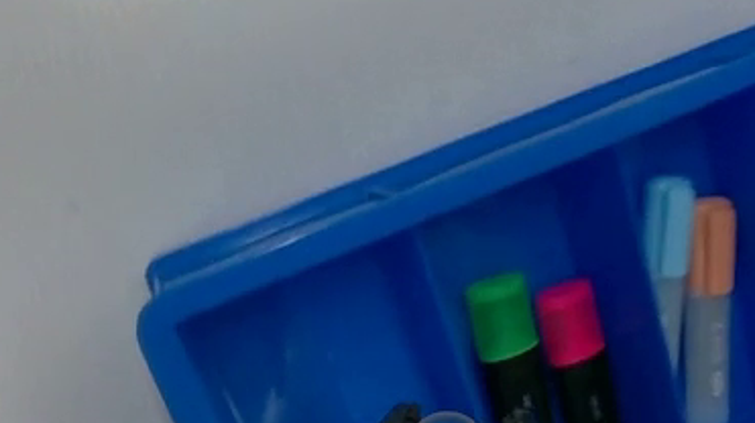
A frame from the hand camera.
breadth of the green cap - 1.0 in
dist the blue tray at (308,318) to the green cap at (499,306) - 3.1 in
